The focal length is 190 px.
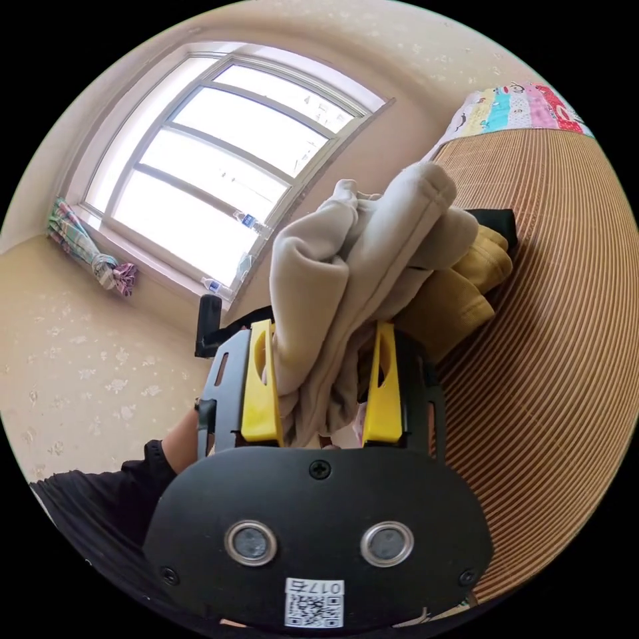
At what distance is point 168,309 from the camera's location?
100.9cm

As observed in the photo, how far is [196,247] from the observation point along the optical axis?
1.03m

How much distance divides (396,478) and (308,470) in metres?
0.03

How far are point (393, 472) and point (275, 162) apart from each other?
4.624 feet

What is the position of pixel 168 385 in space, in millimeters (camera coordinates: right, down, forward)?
(-787, 307, 767)

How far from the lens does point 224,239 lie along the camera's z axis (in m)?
1.05

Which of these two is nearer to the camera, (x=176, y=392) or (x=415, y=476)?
(x=415, y=476)

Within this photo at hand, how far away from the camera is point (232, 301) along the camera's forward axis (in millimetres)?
1082

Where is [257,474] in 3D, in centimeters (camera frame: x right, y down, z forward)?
(-1.8, 4.3, 4.2)

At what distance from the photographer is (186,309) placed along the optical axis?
41.02 inches

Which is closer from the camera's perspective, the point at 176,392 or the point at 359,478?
the point at 359,478

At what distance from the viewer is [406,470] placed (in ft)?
0.14

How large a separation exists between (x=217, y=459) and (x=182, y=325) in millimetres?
1363

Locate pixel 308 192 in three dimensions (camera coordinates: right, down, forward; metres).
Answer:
(-0.058, -0.802, 0.949)

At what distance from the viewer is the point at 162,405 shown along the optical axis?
26.25 inches

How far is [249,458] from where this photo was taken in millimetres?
46

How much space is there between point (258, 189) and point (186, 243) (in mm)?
599

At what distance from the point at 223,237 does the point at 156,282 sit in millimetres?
532

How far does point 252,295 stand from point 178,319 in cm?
55.2

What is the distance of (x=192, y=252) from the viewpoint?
103.0 cm
